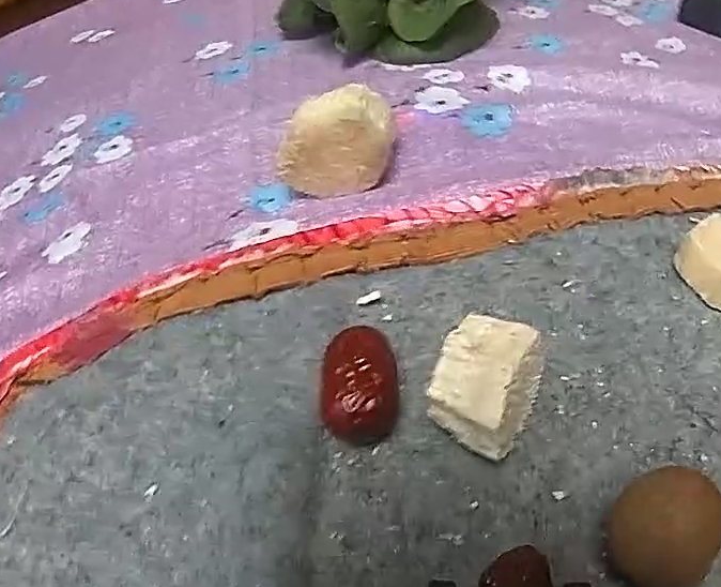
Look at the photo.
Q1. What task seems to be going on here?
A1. Possibly picking up or sorting small food-like items.

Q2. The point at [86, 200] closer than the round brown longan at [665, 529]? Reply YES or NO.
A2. NO.

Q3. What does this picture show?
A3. It shows a wrinkled red item like a dried date, several pale chunks and a round brown ball on a grey felt-like mat and a purple flowered cloth.

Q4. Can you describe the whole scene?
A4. A speckled grey mat with an orange-brown and red edge lies against a purple cloth printed with white and blue flowers. On the mat are a shiny dark red oval item, pale cream chunks and a round brown ball, with another dark red item partly visible at the bottom. Another pale chunk sits on the cloth, and something green and leafy is at the top.

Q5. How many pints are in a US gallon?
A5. 8 pints

